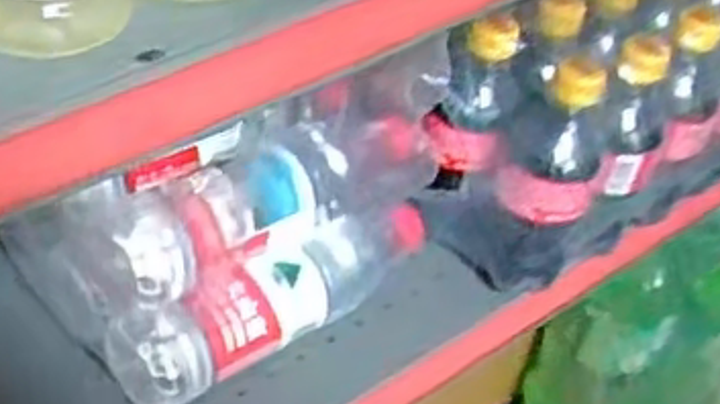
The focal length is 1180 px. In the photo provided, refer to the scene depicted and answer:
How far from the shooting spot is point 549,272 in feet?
2.654

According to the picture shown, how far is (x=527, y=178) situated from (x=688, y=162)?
15.5 cm

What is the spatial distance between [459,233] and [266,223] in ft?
0.550

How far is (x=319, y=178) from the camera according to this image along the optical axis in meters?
0.702

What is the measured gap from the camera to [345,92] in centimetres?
69.2

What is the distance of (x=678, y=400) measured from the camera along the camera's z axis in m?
0.974

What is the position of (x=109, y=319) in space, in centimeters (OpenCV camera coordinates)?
(-14.2, 6.6, 65.8)

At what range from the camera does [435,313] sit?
0.799 metres

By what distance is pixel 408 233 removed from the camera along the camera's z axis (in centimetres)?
78.2

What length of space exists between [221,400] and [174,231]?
4.60 inches

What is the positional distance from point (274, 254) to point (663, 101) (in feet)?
0.911

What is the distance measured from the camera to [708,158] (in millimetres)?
889

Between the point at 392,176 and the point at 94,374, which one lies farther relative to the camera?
the point at 392,176

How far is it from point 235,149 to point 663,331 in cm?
55.1

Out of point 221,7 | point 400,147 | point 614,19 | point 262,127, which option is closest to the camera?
point 221,7

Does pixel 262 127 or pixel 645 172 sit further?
pixel 645 172

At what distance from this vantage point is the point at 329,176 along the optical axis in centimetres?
70.9

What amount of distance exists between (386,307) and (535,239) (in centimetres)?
10.9

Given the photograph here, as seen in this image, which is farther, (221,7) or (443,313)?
(443,313)

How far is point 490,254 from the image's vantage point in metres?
0.802

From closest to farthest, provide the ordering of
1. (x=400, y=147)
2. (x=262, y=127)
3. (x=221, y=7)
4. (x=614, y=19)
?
1. (x=221, y=7)
2. (x=262, y=127)
3. (x=400, y=147)
4. (x=614, y=19)

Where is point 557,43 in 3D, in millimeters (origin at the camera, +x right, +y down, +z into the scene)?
(130, -105, 810)

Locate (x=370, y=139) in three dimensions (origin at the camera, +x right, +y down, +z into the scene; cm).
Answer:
(0.6, -3.8, 73.0)
